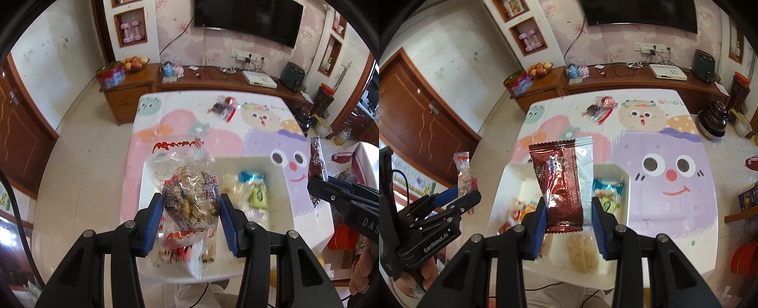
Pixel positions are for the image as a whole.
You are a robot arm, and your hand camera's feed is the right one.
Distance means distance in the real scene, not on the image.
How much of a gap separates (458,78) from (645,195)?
2.438 metres

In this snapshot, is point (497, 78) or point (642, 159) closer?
point (642, 159)

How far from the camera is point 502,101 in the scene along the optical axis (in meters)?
2.265

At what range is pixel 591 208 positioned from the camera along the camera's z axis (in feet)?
0.364

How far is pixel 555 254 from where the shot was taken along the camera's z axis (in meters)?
0.300

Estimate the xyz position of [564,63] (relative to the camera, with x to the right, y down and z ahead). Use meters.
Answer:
(-0.042, -1.003, 1.210)

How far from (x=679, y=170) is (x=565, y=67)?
1337mm

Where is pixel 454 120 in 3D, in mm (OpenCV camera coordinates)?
(-1590, -594, 1479)

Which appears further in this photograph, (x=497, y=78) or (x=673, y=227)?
(x=497, y=78)

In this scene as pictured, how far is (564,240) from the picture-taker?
12.26 inches

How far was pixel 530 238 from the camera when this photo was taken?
0.073 meters

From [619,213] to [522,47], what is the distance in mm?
1610

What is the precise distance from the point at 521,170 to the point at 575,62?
125.2 centimetres

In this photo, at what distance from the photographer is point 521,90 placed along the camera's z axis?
1.107 m

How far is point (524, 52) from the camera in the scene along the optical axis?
1.111m

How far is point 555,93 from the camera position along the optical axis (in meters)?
1.108

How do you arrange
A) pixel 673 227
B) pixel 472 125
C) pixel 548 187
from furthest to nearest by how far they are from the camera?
pixel 472 125, pixel 673 227, pixel 548 187

